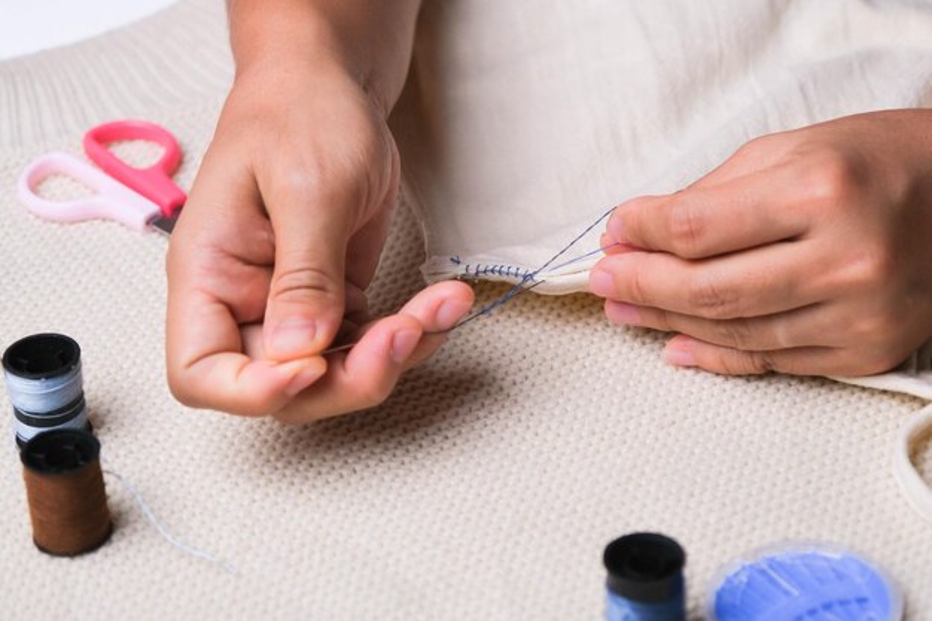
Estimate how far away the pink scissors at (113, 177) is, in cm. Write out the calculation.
Edge pixels: (19, 179), (186, 196)
True span parallel to the image plane ≈ 5.8 cm
Span in the image = √((186 - 19)² + (196 - 179)²) = 168 px
Focal length ≈ 2230 px
Distance from the camera = focal length × true span / span in the image = 2230 × 5.8 / 168 = 77.0 cm
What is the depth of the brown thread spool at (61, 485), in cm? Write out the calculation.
Edge pixels: (53, 430), (75, 556)
True span parallel to the image plane ≈ 3.5 cm
Span in the image = √((75 - 53)² + (556 - 430)²) = 128 px
Distance from the camera = focal length × true span / span in the image = 2230 × 3.5 / 128 = 61.0 cm
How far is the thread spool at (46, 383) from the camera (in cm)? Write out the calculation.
Edge pixels: (34, 334), (53, 430)
True span parallel to the image plane ≈ 2.8 cm
Span in the image = √((53 - 34)² + (430 - 334)²) = 98 px
Distance from the camera = focal length × true span / span in the image = 2230 × 2.8 / 98 = 63.7 cm
